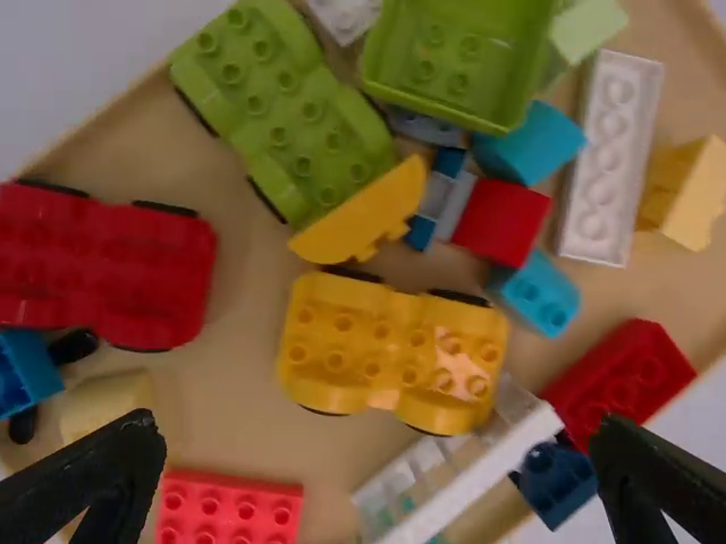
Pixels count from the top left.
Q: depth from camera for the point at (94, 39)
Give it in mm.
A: around 202 mm
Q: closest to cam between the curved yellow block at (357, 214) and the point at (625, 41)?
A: the curved yellow block at (357, 214)
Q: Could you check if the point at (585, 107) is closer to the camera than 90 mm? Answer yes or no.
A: no
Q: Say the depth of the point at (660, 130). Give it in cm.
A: around 21.7 cm
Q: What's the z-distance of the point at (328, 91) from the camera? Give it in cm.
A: around 18.4 cm
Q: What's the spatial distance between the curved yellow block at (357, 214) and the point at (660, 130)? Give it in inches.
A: around 6.3 in
